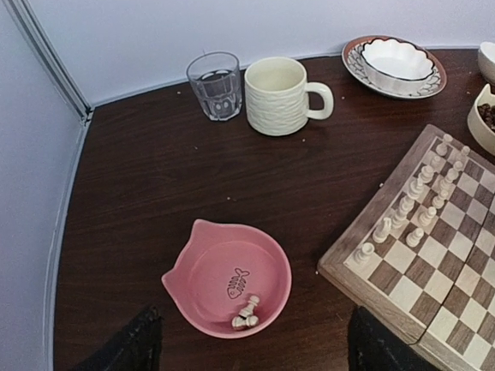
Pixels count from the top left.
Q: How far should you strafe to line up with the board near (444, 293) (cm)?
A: 21 centimeters to the right, roughly.
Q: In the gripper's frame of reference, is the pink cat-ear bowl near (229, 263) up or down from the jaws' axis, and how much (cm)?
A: It's 14 centimeters down in the gripper's frame.
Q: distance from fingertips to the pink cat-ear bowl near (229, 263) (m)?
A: The gap is 0.24 meters.
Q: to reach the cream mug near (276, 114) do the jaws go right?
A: Yes
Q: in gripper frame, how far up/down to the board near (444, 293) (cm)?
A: Shift 14 centimeters down.
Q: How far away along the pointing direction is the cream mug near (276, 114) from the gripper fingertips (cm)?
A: 34 centimeters in the pointing direction.
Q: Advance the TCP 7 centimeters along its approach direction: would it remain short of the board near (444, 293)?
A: Yes
